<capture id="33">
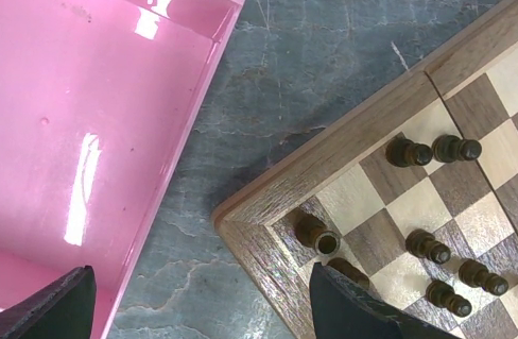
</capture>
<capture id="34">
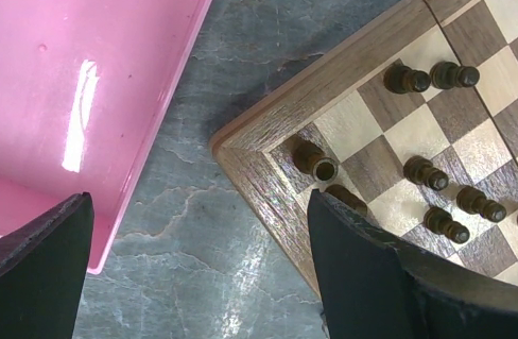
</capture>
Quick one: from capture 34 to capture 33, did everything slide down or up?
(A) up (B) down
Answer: B
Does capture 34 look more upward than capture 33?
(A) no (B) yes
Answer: A
